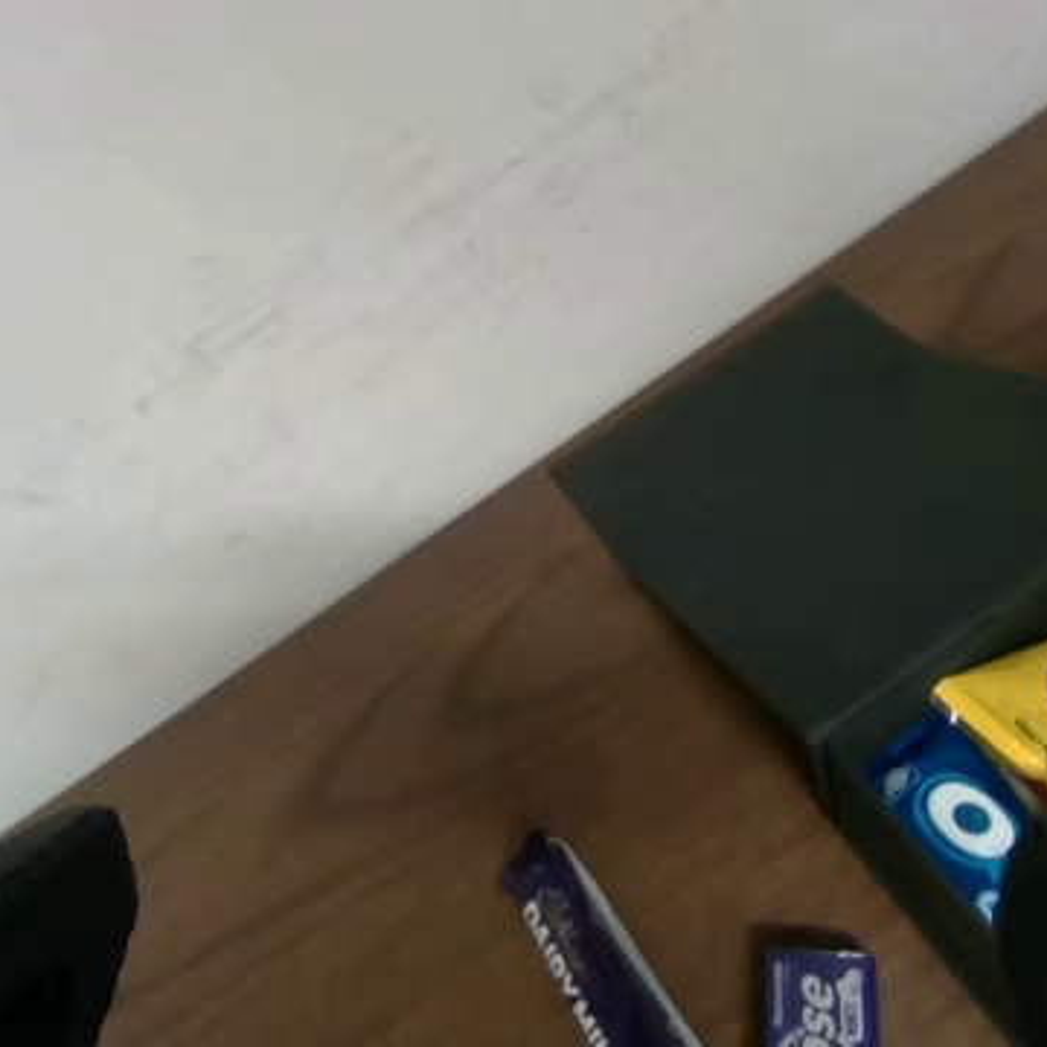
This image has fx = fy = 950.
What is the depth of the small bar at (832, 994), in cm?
32.8
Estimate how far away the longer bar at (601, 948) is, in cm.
35.8
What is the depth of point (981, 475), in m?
0.365
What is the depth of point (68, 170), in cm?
36.5
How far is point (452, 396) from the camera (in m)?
0.524
